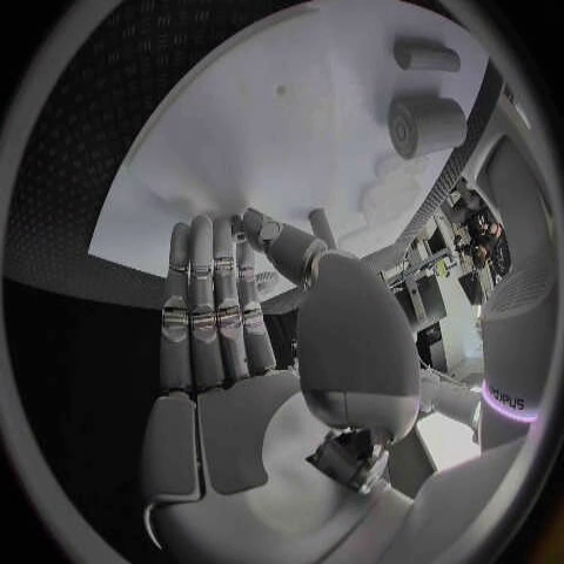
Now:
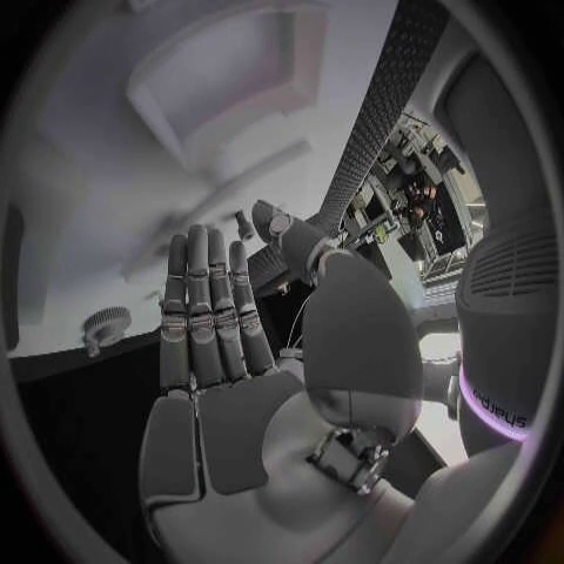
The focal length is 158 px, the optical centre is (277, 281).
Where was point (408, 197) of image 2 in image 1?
[471, 234]
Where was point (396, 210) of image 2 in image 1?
[459, 247]
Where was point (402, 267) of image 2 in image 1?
[458, 307]
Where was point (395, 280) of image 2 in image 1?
[449, 319]
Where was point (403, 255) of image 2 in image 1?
[461, 295]
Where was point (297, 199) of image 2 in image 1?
[391, 224]
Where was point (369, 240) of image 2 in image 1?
[429, 273]
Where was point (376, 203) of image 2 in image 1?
[438, 237]
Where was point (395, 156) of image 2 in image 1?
[459, 189]
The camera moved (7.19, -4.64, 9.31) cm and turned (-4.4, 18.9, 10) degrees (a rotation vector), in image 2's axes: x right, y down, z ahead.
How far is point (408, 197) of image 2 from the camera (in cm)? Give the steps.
In image 1: (471, 234)
Lens distortion: too large to triangulate
Depth by eye ≈ 186.1 cm
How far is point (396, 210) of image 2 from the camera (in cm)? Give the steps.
In image 1: (459, 247)
Lens distortion: too large to triangulate
Depth by eye ≈ 178.4 cm
